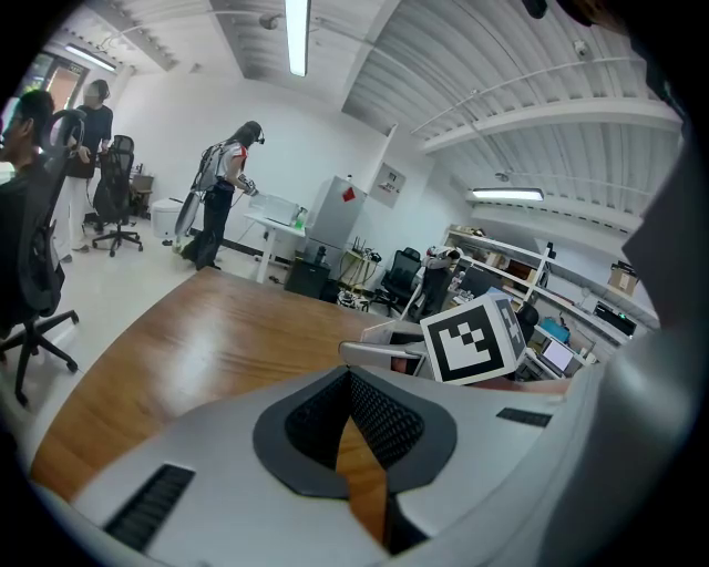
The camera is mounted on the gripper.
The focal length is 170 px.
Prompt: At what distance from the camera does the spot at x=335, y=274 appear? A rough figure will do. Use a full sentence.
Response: The spot at x=335, y=274 has a depth from the camera of 2.6 m.

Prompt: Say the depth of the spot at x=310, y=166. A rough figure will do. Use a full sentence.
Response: Looking through the camera, the spot at x=310, y=166 is about 2.2 m away.

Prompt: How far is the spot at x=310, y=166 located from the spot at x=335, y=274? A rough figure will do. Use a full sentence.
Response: Between the spot at x=310, y=166 and the spot at x=335, y=274, the distance is 1.7 m.

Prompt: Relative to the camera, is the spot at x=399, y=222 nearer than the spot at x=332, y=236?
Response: nope

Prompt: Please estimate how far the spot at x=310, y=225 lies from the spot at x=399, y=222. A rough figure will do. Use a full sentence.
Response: In the real scene, the spot at x=310, y=225 and the spot at x=399, y=222 are separated by 1.5 m, point to point.

